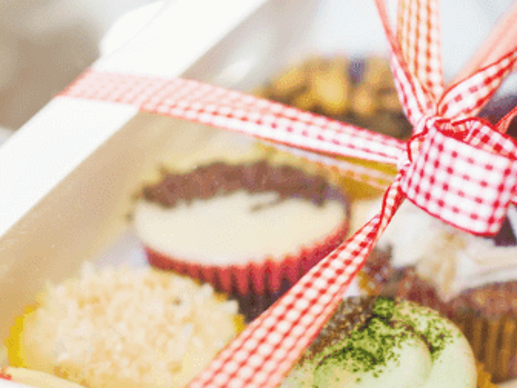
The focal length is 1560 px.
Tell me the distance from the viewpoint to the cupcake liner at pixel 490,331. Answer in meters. 0.480 m
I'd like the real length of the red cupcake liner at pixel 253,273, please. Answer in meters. 0.061 m
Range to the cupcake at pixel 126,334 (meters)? 0.459 m
